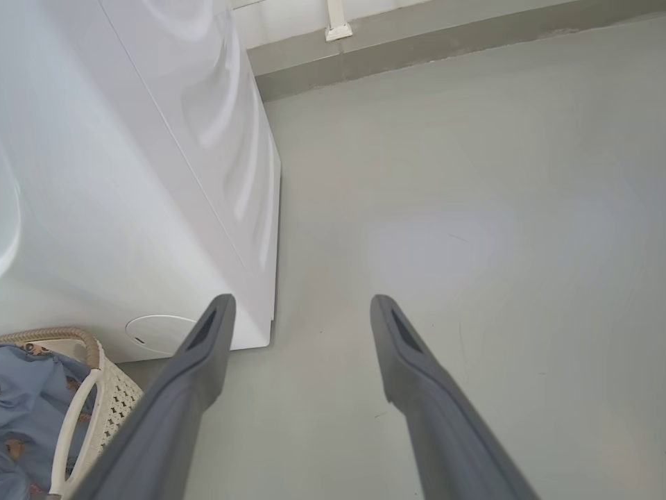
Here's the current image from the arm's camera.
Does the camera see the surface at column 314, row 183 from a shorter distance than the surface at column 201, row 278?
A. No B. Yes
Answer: A.
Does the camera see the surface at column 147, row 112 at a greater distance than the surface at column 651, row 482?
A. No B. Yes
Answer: A.
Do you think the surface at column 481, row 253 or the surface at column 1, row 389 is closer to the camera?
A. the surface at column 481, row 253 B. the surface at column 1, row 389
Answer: B.
